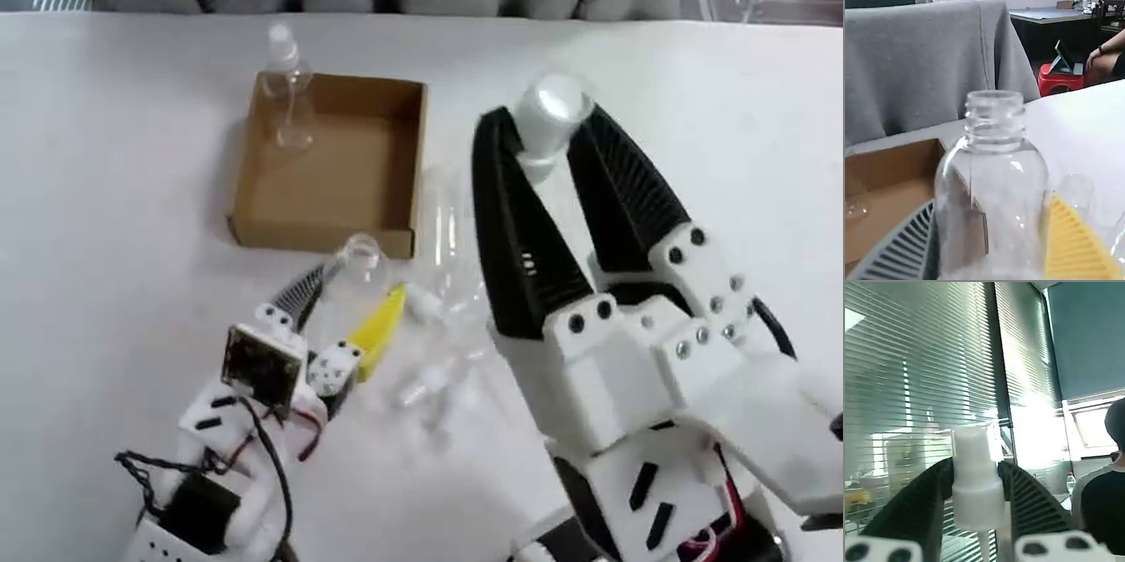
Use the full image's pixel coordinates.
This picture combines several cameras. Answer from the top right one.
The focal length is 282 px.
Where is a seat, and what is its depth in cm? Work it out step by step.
Pixel: (906, 64)
Edges: (878, 8), (910, 130)
Size in the image = √((910 - 878)² + (130 - 8)²) = 126 px
Actual size ≈ 19.2 cm
Depth = focal length · actual size / size in the image = 282 · 19.2 / 126 = 43.0 cm
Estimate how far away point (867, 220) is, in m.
0.313
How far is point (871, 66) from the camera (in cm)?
38.7
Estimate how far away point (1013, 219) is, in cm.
8.7
